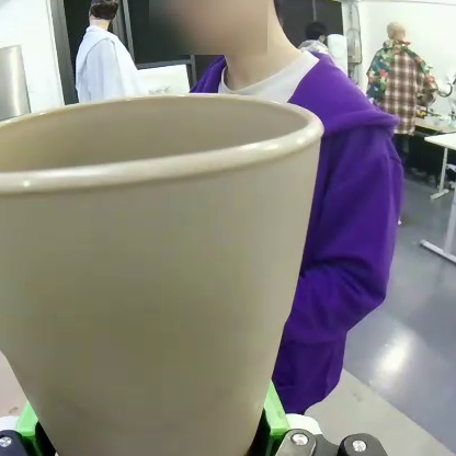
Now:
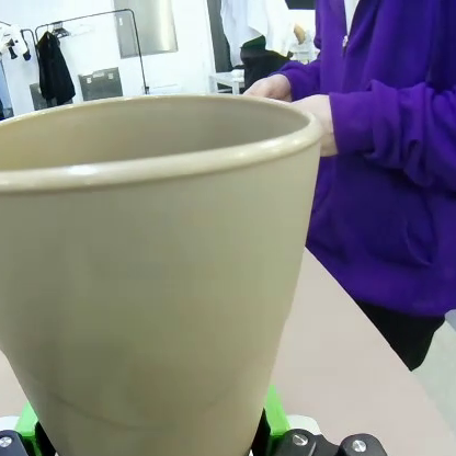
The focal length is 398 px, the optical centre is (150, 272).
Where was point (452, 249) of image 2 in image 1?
[310, 371]
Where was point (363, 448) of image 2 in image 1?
on the gripper
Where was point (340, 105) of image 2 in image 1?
hidden
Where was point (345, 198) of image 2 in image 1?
hidden
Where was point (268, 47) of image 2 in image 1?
hidden
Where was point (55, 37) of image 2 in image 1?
out of view
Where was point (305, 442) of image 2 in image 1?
on the gripper
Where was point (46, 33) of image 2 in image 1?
out of view
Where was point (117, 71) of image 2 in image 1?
out of view
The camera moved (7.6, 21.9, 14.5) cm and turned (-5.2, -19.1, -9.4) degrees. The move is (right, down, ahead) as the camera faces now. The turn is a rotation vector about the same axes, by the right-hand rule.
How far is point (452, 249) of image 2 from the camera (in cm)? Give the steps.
In image 1: (310, 371)
Lens distortion: too large to triangulate
Depth ≈ 41.5 cm
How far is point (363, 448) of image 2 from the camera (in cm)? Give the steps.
In image 1: it moves with the camera, so can't triangulate
Depth ≈ 8.6 cm
